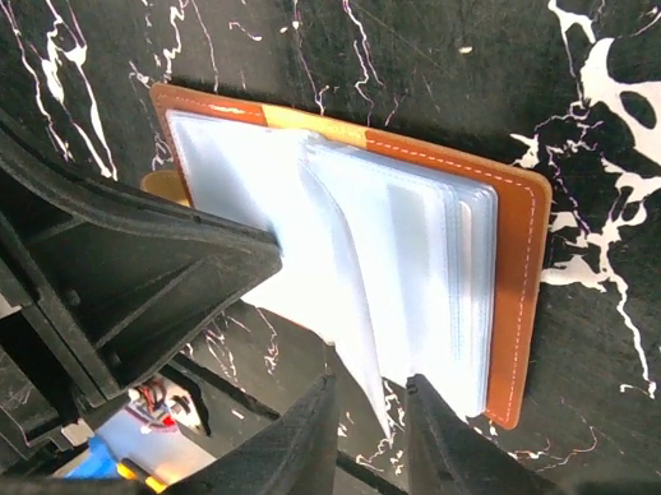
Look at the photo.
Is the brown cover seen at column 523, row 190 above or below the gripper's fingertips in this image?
Above
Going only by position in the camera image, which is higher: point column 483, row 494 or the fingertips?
The fingertips
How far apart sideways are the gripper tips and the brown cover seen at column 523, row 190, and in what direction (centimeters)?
Right: 4.1 cm
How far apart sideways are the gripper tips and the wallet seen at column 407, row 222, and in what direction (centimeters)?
Right: 1.2 cm
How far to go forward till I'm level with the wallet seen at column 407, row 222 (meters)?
0.045 m
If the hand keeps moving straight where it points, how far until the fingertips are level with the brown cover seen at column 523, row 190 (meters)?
0.035 m
